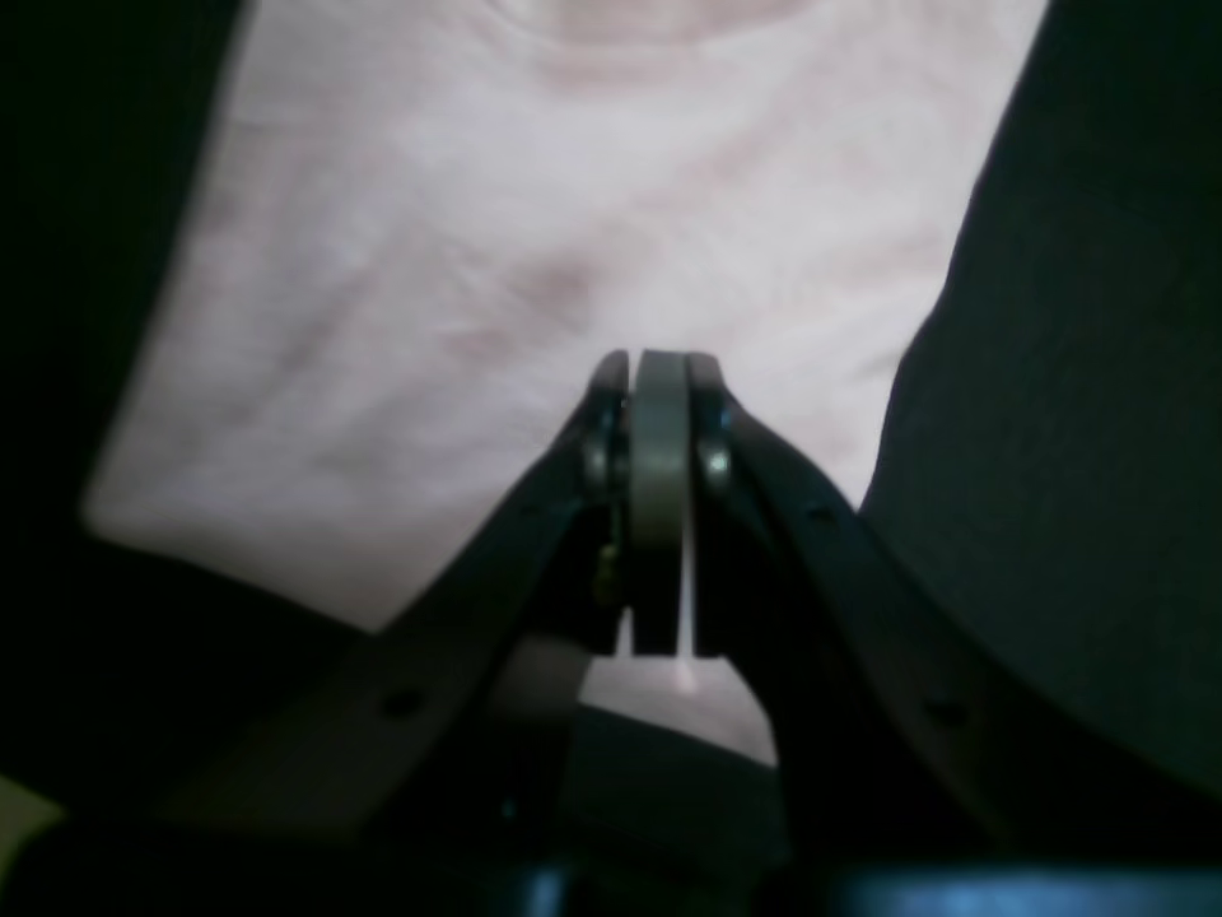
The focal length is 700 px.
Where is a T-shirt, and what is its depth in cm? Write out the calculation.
Position in the image: (568, 191)
Endpoints: (158, 315), (924, 315)
Span in pixels = 924 − 158 = 766 px
Physical span ≈ 21.8 cm
Depth = focal length × physical span / span in pixels = 700 × 21.8 / 766 = 19.9 cm
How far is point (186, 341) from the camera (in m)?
0.200
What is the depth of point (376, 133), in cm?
20.1
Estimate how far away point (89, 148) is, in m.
0.207
